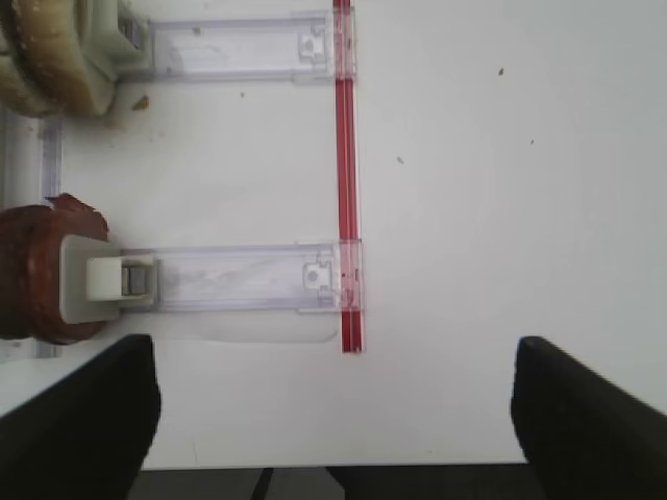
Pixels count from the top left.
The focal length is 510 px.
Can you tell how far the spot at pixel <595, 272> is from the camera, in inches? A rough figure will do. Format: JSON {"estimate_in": 11}
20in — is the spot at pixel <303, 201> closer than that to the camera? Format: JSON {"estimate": true}
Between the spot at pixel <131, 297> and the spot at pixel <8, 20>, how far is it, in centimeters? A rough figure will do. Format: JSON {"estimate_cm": 13}
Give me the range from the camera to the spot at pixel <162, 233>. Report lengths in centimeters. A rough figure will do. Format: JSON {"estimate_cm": 28}
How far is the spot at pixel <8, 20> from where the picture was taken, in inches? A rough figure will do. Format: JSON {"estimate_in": 8}
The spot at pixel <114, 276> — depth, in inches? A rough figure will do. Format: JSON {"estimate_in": 9}
